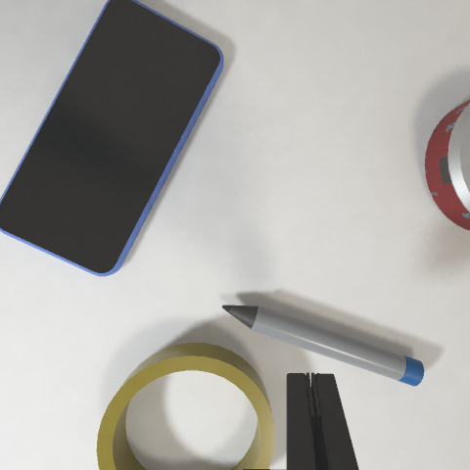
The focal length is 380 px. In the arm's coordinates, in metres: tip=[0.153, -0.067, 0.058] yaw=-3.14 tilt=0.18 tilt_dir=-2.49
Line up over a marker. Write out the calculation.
Marker: pixel (328, 343)
Going straight down, the gripper lands at: (285, 346)
Gap right in the picture ≈ 0.023 m
Gap up in the picture ≈ 0.006 m
Picture right, in the arm's axes = (cos(yaw), sin(yaw)) = (cos(-3.14), sin(-3.14)) = (-1.000, -0.002)
Picture up, in the arm's axes = (-sin(yaw), cos(yaw)) = (0.002, -1.000)
Move = gap right · picture right + gap up · picture up = 0.023 · (-1.000, -0.002) + 0.006 · (0.002, -1.000) = (-0.023, -0.006) m
Target = tip + move = (0.153, -0.067) + (-0.023, -0.006) = (0.130, -0.073) m
Distance to move = √((-0.023)² + (-0.006)²) = 0.024 m
Lined up to begin with (within 0.02 m)? 0.024 ≥ 0.02, so no
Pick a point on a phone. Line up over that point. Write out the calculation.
Phone: pixel (110, 138)
Going straight down, the gripper lands at: (285, 346)
Gap right in the picture ≈ -0.098 m
Gap up in the picture ≈ 0.121 m
Picture right, in the arm's axes = (cos(yaw), sin(yaw)) = (cos(-3.14), sin(-3.14)) = (-1.000, -0.002)
Picture up, in the arm's axes = (-sin(yaw), cos(yaw)) = (0.002, -1.000)
Move = gap right · picture right + gap up · picture up = -0.098 · (-1.000, -0.002) + 0.121 · (0.002, -1.000) = (0.098, -0.121) m
Target = tip + move = (0.153, -0.067) + (0.098, -0.121) = (0.251, -0.188) m
Distance to move = √(0.098² + (-0.121)²) = 0.156 m
Lined up to begin with (within 0.02 m)? 0.156 ≥ 0.02, so no
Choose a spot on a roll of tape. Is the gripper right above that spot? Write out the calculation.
Roll of tape: pixel (177, 360)
Going straight down, the gripper lands at: (285, 346)
Gap right in the picture ≈ -0.060 m
Gap up in the picture ≈ 0.002 m
Picture right, in the arm's axes = (cos(yaw), sin(yaw)) = (cos(-3.14), sin(-3.14)) = (-1.000, -0.002)
Picture up, in the arm's axes = (-sin(yaw), cos(yaw)) = (0.002, -1.000)
Move = gap right · picture right + gap up · picture up = -0.060 · (-1.000, -0.002) + 0.002 · (0.002, -1.000) = (0.060, -0.002) m
Target = tip + move = (0.153, -0.067) + (0.060, -0.002) = (0.213, -0.069) m
Distance to move = √(0.060² + (-0.002)²) = 0.060 m
Lined up (within 0.02 m)? 0.060 ≥ 0.02, so no
